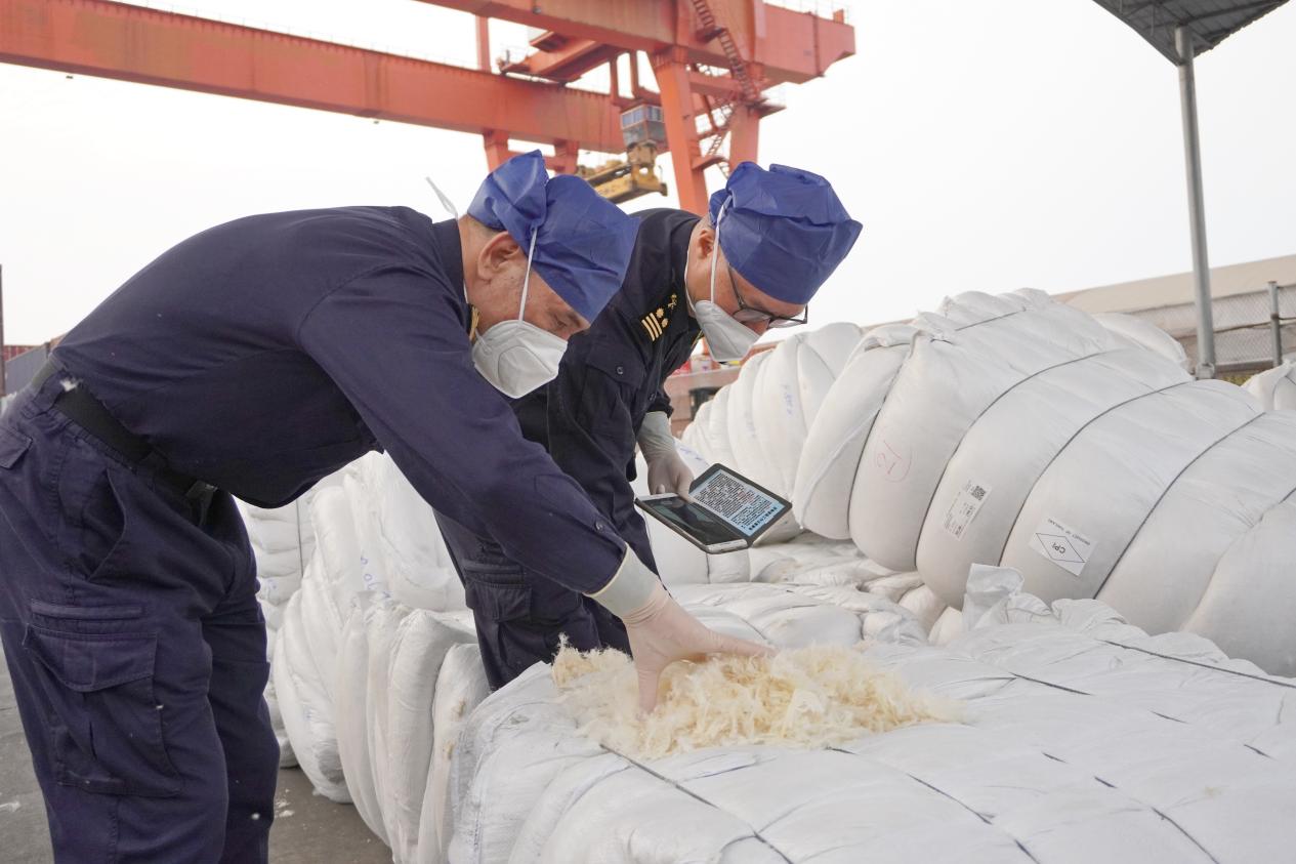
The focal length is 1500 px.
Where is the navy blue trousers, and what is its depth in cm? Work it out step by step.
Pixel: (523, 609)
Endpoints: (436, 521), (629, 653)
Span in pixels = √((629 − 436)² + (653 − 521)²) = 234 px
Physical span ≈ 40.0 cm
Depth = focal length × physical span / span in pixels = 1500 × 40.0 / 234 = 256.4 cm
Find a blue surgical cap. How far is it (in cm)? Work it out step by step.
Pixel: (560, 230)
Endpoints: (494, 170), (620, 283)
Span in pixels = √((620 − 494)² + (283 − 170)²) = 169 px
Physical span ≈ 24.0 cm
Depth = focal length × physical span / span in pixels = 1500 × 24.0 / 169 = 213.0 cm
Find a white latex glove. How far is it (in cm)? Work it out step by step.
Pixel: (661, 626)
Endpoints: (608, 582), (759, 655)
Span in pixels = √((759 − 608)² + (655 − 582)²) = 168 px
Physical span ≈ 22.6 cm
Depth = focal length × physical span / span in pixels = 1500 × 22.6 / 168 = 201.8 cm
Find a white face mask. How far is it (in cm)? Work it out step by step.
Pixel: (518, 350)
Endpoints: (511, 397), (536, 233)
Span in pixels = √((536 − 511)² + (397 − 233)²) = 166 px
Physical span ≈ 24.6 cm
Depth = focal length × physical span / span in pixels = 1500 × 24.6 / 166 = 222.3 cm
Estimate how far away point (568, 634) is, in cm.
258.5
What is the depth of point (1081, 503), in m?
3.100
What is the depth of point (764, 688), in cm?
203.3
